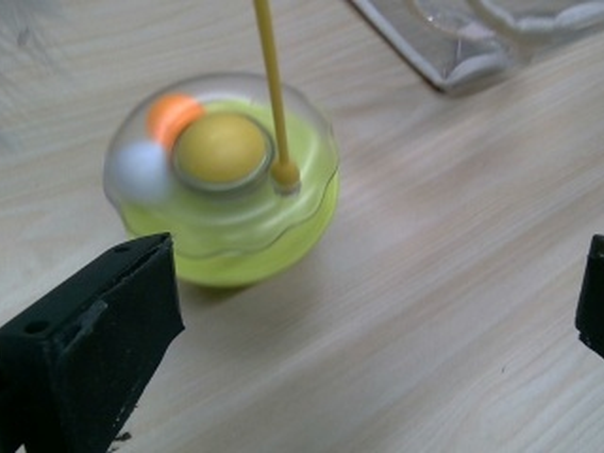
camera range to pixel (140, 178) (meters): 0.148
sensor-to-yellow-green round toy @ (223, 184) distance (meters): 0.144
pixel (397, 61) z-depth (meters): 0.273
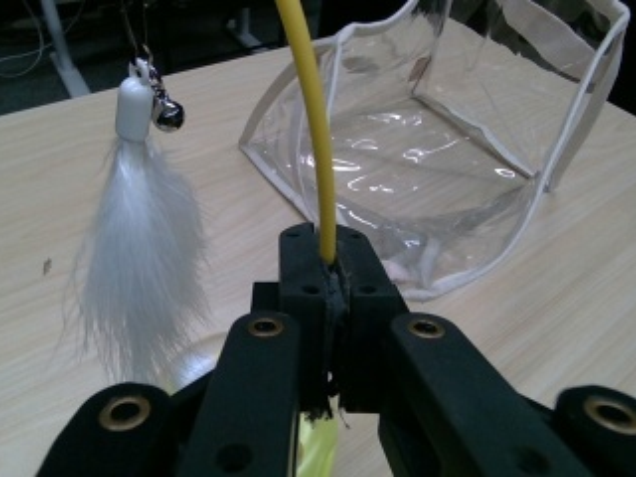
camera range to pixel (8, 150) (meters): 0.391
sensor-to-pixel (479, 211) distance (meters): 0.430
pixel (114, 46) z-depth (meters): 1.727
